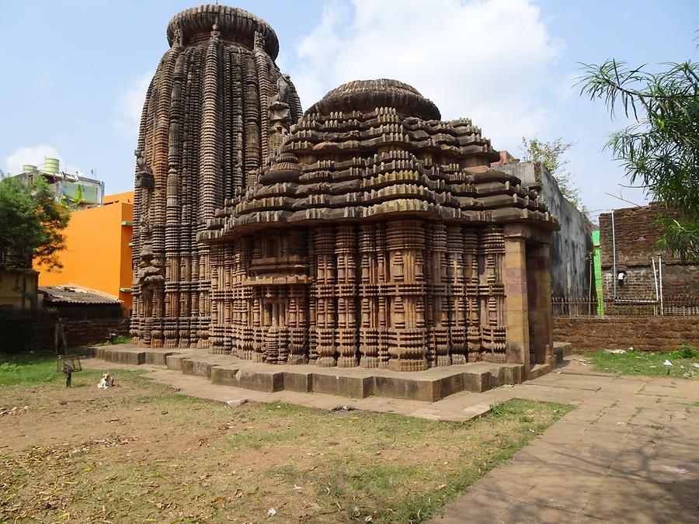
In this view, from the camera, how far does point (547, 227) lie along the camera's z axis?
12.3 metres

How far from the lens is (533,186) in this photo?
502 inches

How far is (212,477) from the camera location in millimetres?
5160

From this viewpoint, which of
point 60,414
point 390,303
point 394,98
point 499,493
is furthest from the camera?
point 394,98

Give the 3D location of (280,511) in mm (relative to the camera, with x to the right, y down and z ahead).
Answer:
(-614, 2228, 4281)

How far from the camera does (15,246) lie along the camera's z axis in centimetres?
1820

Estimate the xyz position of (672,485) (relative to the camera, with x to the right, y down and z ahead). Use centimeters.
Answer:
(314, 218, 466)

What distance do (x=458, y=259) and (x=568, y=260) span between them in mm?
12619

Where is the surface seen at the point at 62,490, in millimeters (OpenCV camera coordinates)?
(-2909, 2315, 4855)

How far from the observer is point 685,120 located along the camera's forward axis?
12.9 feet

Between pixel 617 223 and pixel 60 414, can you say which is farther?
pixel 617 223

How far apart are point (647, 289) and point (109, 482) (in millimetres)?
23953

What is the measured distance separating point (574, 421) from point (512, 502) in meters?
3.38

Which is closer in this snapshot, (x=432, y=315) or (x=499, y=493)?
(x=499, y=493)

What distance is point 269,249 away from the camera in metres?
12.0

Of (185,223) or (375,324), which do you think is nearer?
(375,324)

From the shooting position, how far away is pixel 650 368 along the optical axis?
12117mm

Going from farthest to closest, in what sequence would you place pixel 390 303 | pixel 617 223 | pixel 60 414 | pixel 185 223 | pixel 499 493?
1. pixel 617 223
2. pixel 185 223
3. pixel 390 303
4. pixel 60 414
5. pixel 499 493

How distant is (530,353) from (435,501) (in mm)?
8757

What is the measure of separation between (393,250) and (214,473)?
20.6ft

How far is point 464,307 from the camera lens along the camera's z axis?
11273 millimetres

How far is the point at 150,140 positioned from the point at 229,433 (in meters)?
16.8

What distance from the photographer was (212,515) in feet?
13.9
